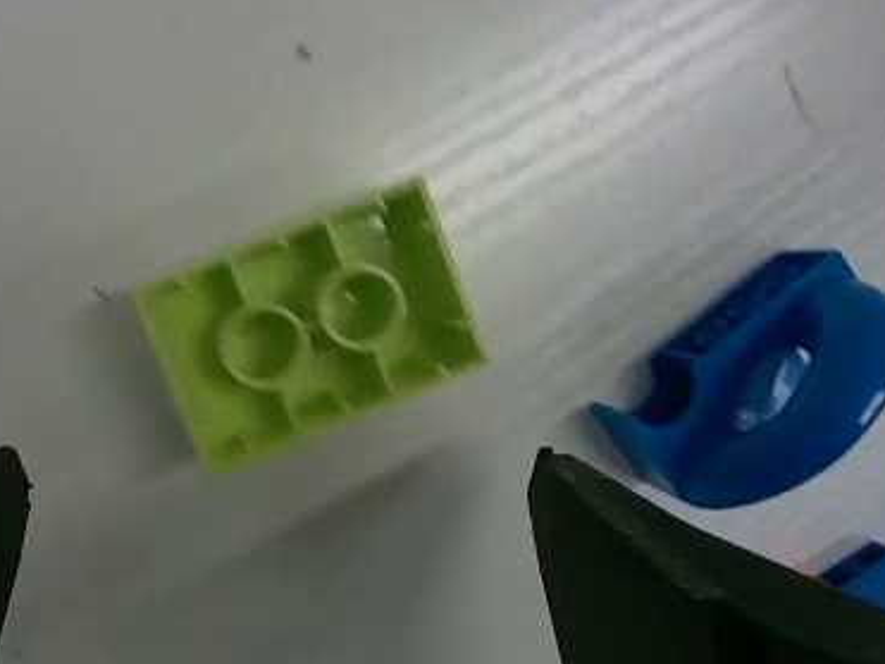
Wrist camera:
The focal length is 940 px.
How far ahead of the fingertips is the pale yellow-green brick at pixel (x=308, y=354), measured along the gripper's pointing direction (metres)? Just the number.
0.013
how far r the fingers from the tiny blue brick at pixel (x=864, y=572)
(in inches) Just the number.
4.6
